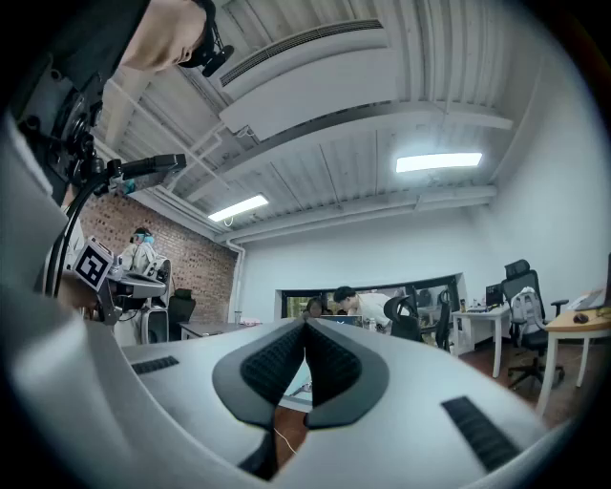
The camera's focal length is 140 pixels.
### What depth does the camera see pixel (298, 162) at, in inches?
71.8 in

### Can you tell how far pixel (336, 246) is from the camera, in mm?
2610 mm

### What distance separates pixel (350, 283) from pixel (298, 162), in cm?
202.8 cm

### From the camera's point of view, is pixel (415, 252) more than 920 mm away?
Yes

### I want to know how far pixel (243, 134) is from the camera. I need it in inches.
44.3 in

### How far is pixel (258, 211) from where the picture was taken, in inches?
110.1 in

